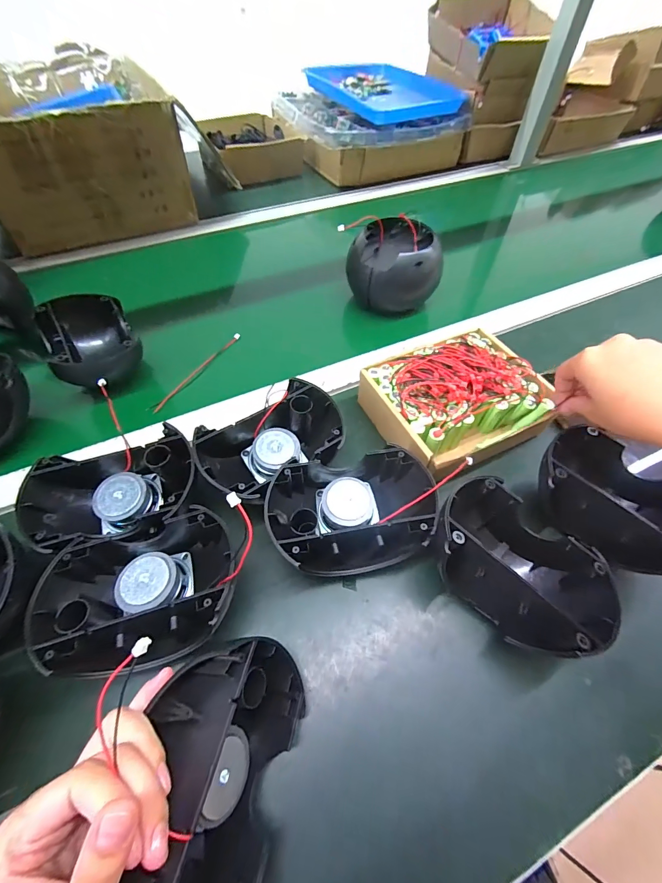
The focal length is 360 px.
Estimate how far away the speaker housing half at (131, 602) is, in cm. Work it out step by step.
Edge pixels: (24, 630), (237, 560)
Physical size: about 16.5 cm
Size in pixels = sqrt((237 - 24)^2 + (630 - 560)^2) = 224 px
Depth = focal length * physical size / size in pixels = 360 * 16.5 / 224 = 26.5 cm
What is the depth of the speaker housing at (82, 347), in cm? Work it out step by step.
Edge pixels: (43, 341), (141, 341)
Physical size: about 12.0 cm
Size in pixels = 141 - 43 = 98 px
Depth = focal length * physical size / size in pixels = 360 * 12.0 / 98 = 44.1 cm
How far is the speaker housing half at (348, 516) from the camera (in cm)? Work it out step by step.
Edge pixels: (263, 512), (438, 512)
Physical size: about 14.9 cm
Size in pixels = 438 - 263 = 175 px
Depth = focal length * physical size / size in pixels = 360 * 14.9 / 175 = 30.7 cm
